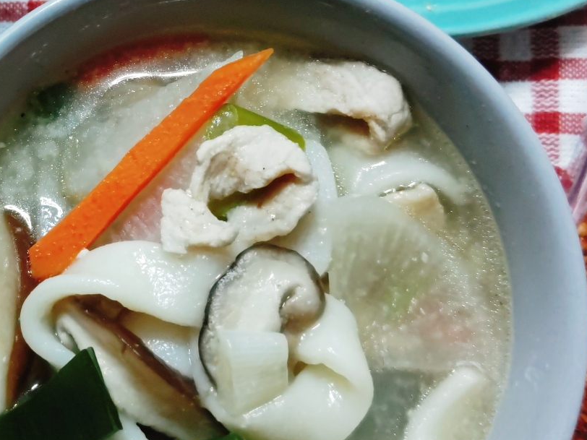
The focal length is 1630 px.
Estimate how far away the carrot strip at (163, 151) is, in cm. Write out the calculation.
Endpoints: (32, 277), (261, 50)
Physical size ≈ 7.5 cm
Apparent size = √((261 - 32)² + (277 - 50)²) = 322 px
Depth = focal length × physical size / apparent size = 1630 × 7.5 / 322 = 38.0 cm
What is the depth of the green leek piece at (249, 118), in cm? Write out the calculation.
Endpoints: (204, 134), (305, 142)
Physical size ≈ 2.4 cm
Apparent size = √((305 - 204)² + (142 - 134)²) = 101 px
Depth = focal length × physical size / apparent size = 1630 × 2.4 / 101 = 38.7 cm
